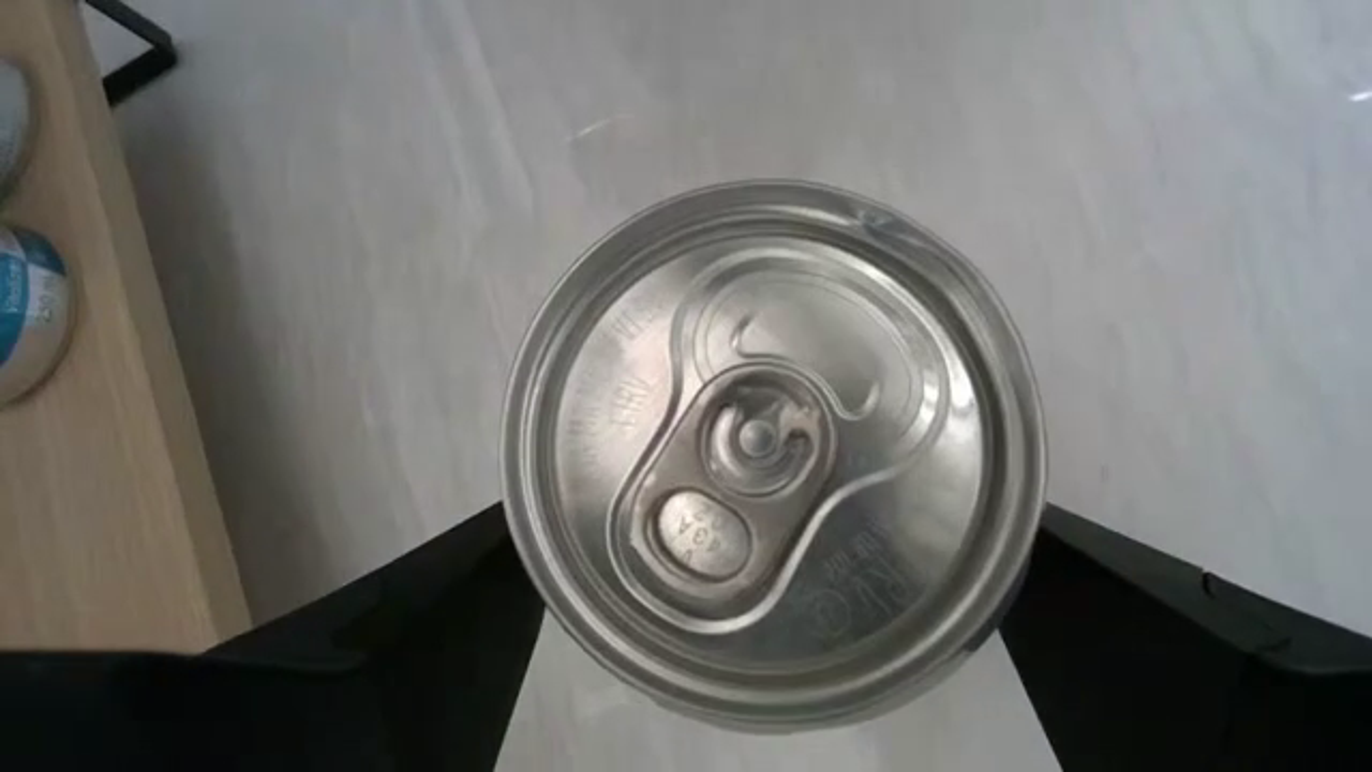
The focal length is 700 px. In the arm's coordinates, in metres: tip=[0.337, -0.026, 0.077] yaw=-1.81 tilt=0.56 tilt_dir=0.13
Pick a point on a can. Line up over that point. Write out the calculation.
Can: at (774, 459)
Spot straight below the gripper: (756, 513)
Gap right in the picture ≈ 0.006 m
Gap up in the picture ≈ 0.007 m
Picture right, in the arm's axes = (cos(yaw), sin(yaw)) = (cos(-1.81), sin(-1.81)) = (-0.237, -0.972)
Picture up, in the arm's axes = (-sin(yaw), cos(yaw)) = (0.972, -0.237)
Move = gap right * picture right + gap up * picture up = 0.006 * (-0.237, -0.972) + 0.007 * (0.972, -0.237) = (0.005, -0.007) m
Goal = tip + move = (0.337, -0.026) + (0.005, -0.007) = (0.342, -0.033) m
Distance to move = sqrt(0.005^2 + (-0.007)^2) = 0.009 m
Lined up already (within 0.02 m)? 0.009 < 0.02, so yes
